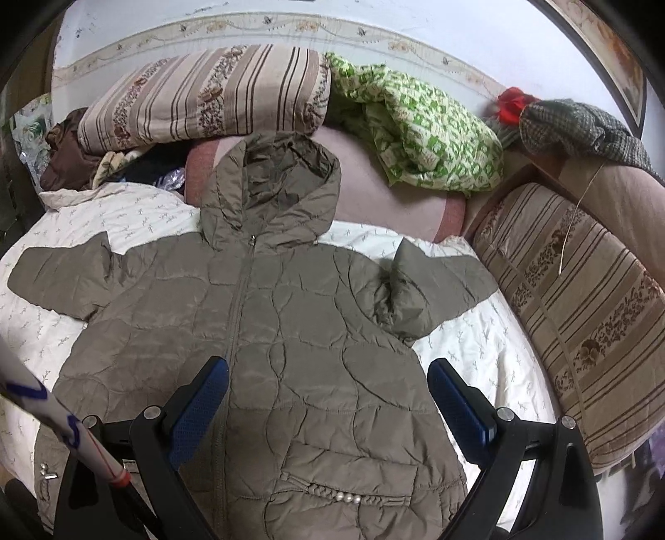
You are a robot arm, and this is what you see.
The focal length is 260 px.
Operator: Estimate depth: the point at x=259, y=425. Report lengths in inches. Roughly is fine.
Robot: 9 in
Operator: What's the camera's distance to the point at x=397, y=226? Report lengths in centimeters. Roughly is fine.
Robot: 66 cm
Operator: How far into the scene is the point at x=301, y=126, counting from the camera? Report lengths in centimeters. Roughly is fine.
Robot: 53 cm
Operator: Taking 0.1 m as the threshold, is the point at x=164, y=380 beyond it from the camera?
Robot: yes
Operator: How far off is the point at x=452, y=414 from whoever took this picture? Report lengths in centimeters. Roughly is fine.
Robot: 8 cm
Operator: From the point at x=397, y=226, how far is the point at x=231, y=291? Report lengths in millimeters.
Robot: 471 mm
